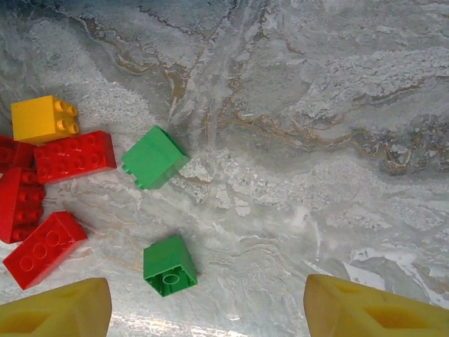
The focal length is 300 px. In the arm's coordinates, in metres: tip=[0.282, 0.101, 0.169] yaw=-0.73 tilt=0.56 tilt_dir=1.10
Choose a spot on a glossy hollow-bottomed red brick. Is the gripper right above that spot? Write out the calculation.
Glossy hollow-bottomed red brick: pixel (59, 235)
Going straight down, the gripper lands at: (237, 239)
Error right in the image ≈ -0.144 m
Error up in the image ≈ 0.007 m
Image right, in the arm's axes = (cos(yaw), sin(yaw)) = (cos(-0.73), sin(-0.73)) = (0.745, -0.667)
Image up, in the arm's axes = (-sin(yaw), cos(yaw)) = (0.667, 0.745)
Move = error right × image right + error up × image up = -0.144 × (0.745, -0.667) + 0.007 × (0.667, 0.745) = (-0.103, 0.101) m
New position = tip + move = (0.282, 0.101) + (-0.103, 0.101) = (0.179, 0.202) m
Length of the move = √((-0.103)² + 0.101²) = 0.144 m
Lined up (within 0.02 m)? 0.144 ≥ 0.02, so no
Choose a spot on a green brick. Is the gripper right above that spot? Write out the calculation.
Green brick: pixel (156, 158)
Going straight down, the gripper lands at: (237, 239)
Error right in the image ≈ -0.057 m
Error up in the image ≈ 0.064 m
Image right, in the arm's axes = (cos(yaw), sin(yaw)) = (cos(-0.73), sin(-0.73)) = (0.745, -0.667)
Image up, in the arm's axes = (-sin(yaw), cos(yaw)) = (0.667, 0.745)
Move = error right × image right + error up × image up = -0.057 × (0.745, -0.667) + 0.064 × (0.667, 0.745) = (0.000, 0.086) m
New position = tip + move = (0.282, 0.101) + (0.000, 0.086) = (0.282, 0.187) m
Length of the move = √(0.000² + 0.086²) = 0.086 m
Lined up (within 0.02 m)? 0.086 ≥ 0.02, so no
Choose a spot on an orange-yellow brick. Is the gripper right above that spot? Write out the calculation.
Orange-yellow brick: pixel (45, 119)
Going straight down, the gripper lands at: (237, 239)
Error right in the image ≈ -0.150 m
Error up in the image ≈ 0.100 m
Image right, in the arm's axes = (cos(yaw), sin(yaw)) = (cos(-0.73), sin(-0.73)) = (0.745, -0.667)
Image up, in the arm's axes = (-sin(yaw), cos(yaw)) = (0.667, 0.745)
Move = error right × image right + error up × image up = -0.150 × (0.745, -0.667) + 0.100 × (0.667, 0.745) = (-0.045, 0.175) m
New position = tip + move = (0.282, 0.101) + (-0.045, 0.175) = (0.237, 0.276) m
Length of the move = √((-0.045)² + 0.175²) = 0.181 m
Lined up (within 0.02 m)? 0.181 ≥ 0.02, so no
